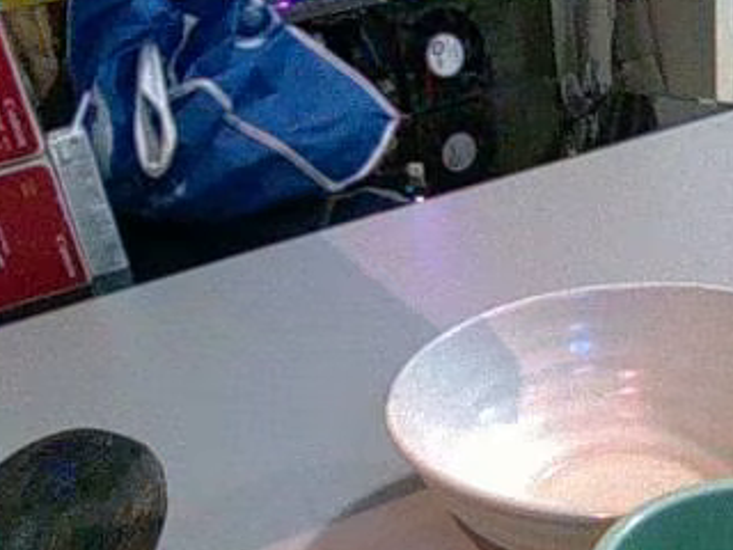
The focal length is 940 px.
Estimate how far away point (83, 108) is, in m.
0.73
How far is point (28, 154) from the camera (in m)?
0.68
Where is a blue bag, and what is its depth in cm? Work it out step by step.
Position in the image: (227, 118)
Opposite edges: (74, 80), (367, 80)
Size in pixels = 367 − 74 = 293 px
Actual size ≈ 25.4 cm
Distance from the camera = focal length × actual size ÷ size in pixels = 940 × 25.4 ÷ 293 = 81.5 cm
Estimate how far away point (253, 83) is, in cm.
79.3
